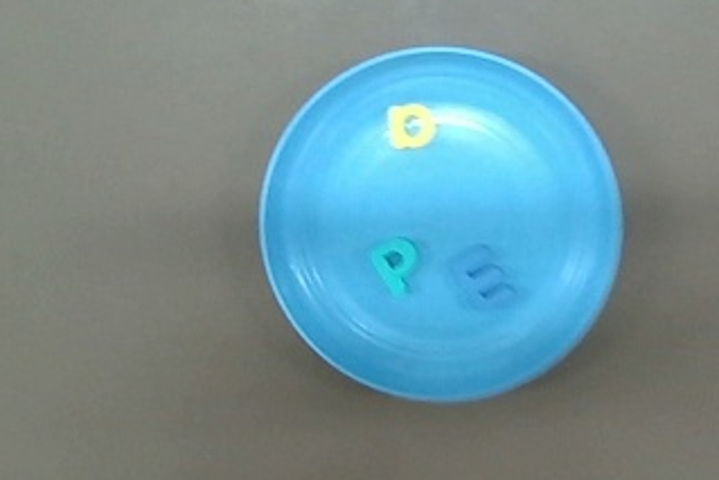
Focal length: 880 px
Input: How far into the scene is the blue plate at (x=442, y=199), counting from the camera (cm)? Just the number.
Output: 49.2
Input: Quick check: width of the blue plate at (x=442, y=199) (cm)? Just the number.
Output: 19.7
